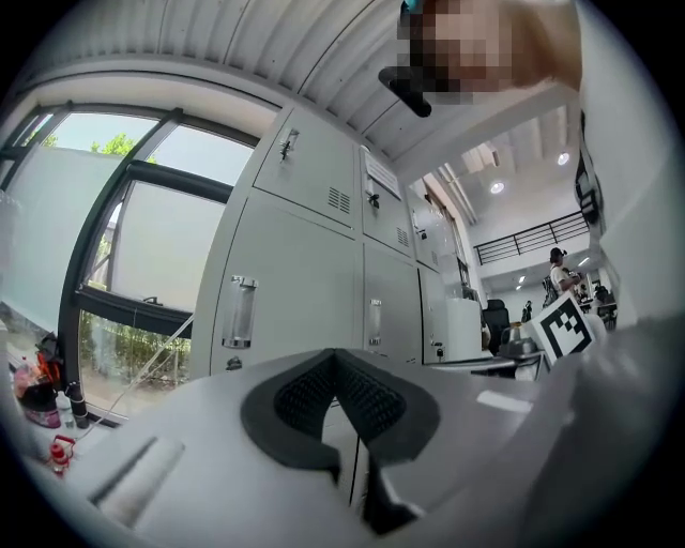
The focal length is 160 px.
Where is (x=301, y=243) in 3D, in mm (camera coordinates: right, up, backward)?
(-77, 55, -309)

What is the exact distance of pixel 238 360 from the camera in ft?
0.645

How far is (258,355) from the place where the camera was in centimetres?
21.6

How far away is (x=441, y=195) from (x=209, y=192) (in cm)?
577.1

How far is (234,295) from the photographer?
216 millimetres

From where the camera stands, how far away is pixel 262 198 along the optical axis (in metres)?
0.278

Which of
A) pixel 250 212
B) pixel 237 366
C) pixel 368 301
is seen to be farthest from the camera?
pixel 368 301

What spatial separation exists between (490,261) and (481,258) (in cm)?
37.8

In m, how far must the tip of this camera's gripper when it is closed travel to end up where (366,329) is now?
0.265

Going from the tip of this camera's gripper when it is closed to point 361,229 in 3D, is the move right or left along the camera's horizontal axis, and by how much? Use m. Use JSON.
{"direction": "right", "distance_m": 0.049}

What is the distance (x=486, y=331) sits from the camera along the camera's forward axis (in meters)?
2.093

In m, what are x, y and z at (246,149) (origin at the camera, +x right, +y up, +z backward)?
(-0.804, 1.053, -1.073)

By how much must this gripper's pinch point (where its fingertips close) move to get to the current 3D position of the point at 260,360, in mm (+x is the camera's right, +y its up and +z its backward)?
(-131, -84, -106)

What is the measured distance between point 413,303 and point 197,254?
116.6cm

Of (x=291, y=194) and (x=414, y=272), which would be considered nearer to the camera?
(x=291, y=194)

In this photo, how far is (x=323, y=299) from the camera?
31.0cm

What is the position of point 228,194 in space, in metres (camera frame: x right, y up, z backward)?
(-0.733, 0.508, -0.875)

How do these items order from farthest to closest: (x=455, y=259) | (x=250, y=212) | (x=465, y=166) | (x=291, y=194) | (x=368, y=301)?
(x=465, y=166) > (x=455, y=259) > (x=368, y=301) > (x=291, y=194) > (x=250, y=212)

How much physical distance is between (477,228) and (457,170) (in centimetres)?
261.0

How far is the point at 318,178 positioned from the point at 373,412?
45.0 cm

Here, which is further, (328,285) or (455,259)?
(455,259)

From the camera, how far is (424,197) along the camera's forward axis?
235.7 centimetres

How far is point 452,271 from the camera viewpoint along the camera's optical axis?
912 mm

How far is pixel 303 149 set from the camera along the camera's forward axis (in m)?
0.373

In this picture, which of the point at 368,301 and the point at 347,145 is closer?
the point at 368,301

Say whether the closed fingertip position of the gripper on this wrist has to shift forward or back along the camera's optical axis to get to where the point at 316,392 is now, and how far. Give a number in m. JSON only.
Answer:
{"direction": "back", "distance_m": 0.033}

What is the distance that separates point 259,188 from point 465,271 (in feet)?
20.775
